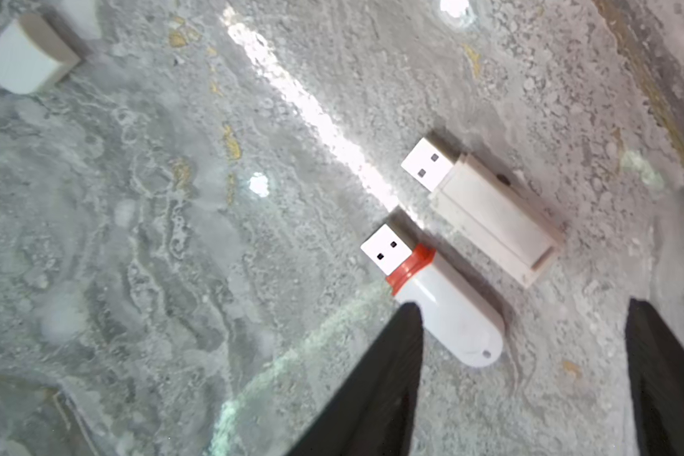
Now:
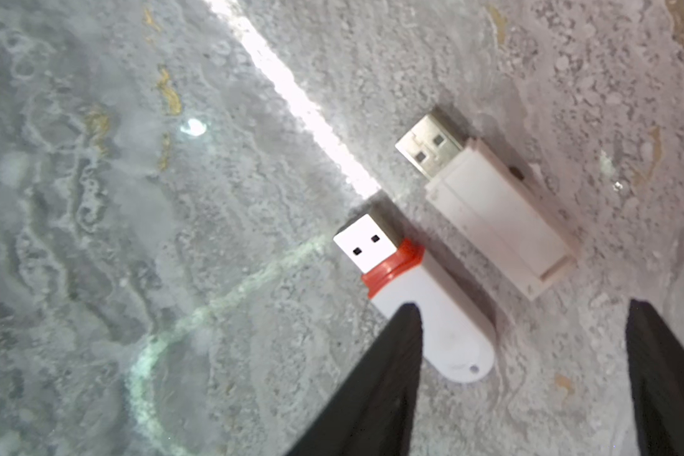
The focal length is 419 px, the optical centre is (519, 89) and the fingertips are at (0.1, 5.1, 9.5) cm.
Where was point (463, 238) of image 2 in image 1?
[466, 239]
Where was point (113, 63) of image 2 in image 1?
[191, 124]
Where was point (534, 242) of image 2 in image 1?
[523, 237]
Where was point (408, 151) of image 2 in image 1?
[412, 169]
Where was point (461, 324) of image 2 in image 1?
[470, 315]
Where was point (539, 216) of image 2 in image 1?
[525, 215]
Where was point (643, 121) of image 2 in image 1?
[605, 125]
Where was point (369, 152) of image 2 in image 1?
[383, 173]
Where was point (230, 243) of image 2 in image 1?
[283, 259]
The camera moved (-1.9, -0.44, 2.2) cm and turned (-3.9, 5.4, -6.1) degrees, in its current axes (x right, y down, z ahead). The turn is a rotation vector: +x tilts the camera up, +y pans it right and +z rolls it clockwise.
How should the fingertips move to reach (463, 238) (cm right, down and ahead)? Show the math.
Match in image 1: (466, 239)
Lens distortion: small
Corrected for the turn = (466, 239) rotated by (3.9, -5.4, 6.1) degrees = (413, 201)
Parallax in x = 413 - 463 = -50 px
Pixels from centre = 413 - 519 = -106 px
Depth = (focal length * move right - pixels from centre * move ahead) / parallax = (419 * (-1.9) - (-106) * 2.2) / (-50) = (-796.1 - (-233.2)) / (-50) = -562.9 / (-50) = 11.3 cm
Right of the camera: about -1.5 cm
Down from the camera: about 3.7 cm
Offset = (right, down, depth) - fingertips = (-1.5, 3.7, 11.3) - (0.1, 5.1, 9.5) = (-1.6, -1.4, 1.8) cm
Would closing now pinch that exact spot? no
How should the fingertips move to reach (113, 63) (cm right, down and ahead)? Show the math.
Match in image 1: (191, 124)
Lens distortion: small
Corrected for the turn = (191, 124) rotated by (3.9, -5.4, 6.1) degrees = (122, 57)
Parallax in x = 122 - 113 = 9 px, too small to triangulate
Depth: about 9.9 cm
Right of the camera = (x - centre x) * depth / focal length = (113 - 519) * 9.9 / 419 = -9.6 cm
Down from the camera = (y - centre y) * depth / focal length = (63 - 89) * 9.9 / 419 = -0.6 cm
Offset = (right, down, depth) - fingertips = (-9.6, -0.6, 9.9) - (0.1, 5.1, 9.5) = (-9.7, -5.7, 0.4) cm
Would closing now pinch that exact spot? no
